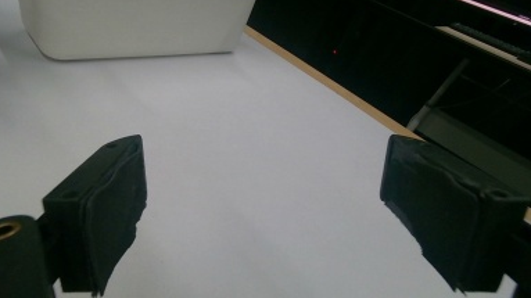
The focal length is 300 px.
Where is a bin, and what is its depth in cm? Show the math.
Location: (137, 21)
Endpoints: (21, 13), (250, 13)
Size in the image = 250 - 21 = 229 px
Actual size ≈ 26.6 cm
Depth = focal length * actual size / size in the image = 300 * 26.6 / 229 = 34.8 cm
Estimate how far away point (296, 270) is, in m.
0.199
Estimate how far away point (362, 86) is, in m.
2.072
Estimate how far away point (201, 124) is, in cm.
29.8
